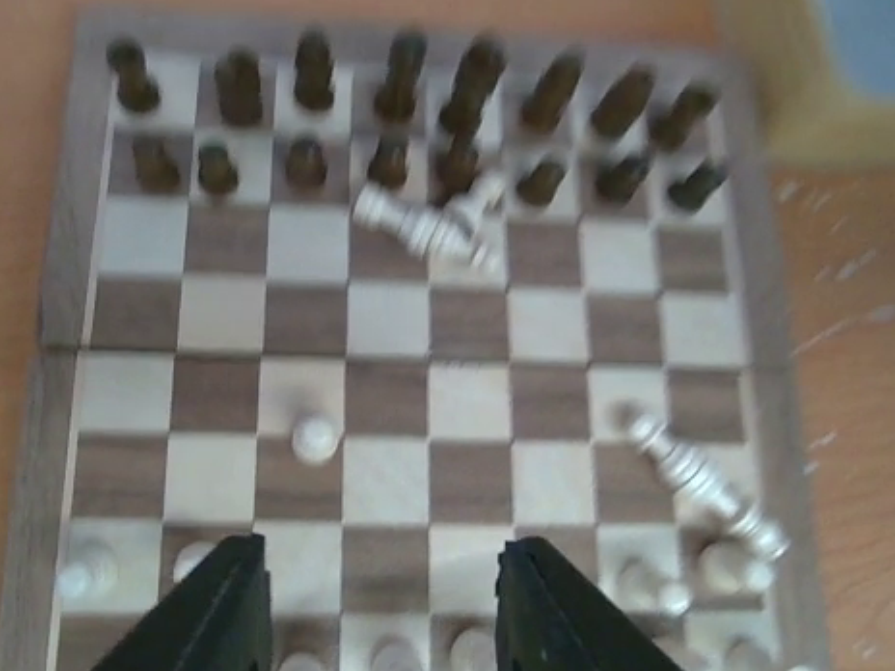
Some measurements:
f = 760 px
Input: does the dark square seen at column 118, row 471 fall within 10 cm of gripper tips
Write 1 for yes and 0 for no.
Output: 0
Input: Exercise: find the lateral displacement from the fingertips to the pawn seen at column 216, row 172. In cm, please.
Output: 6.1 left
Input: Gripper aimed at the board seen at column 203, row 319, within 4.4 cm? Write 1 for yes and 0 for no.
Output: 0
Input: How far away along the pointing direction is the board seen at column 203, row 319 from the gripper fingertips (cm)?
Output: 17.6
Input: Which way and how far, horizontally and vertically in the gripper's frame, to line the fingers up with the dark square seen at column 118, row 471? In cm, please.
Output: 9.1 left; 8.7 down
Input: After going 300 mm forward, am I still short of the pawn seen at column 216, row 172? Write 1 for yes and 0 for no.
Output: 0
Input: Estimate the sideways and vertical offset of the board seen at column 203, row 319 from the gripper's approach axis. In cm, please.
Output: 6.6 left; 4.7 down
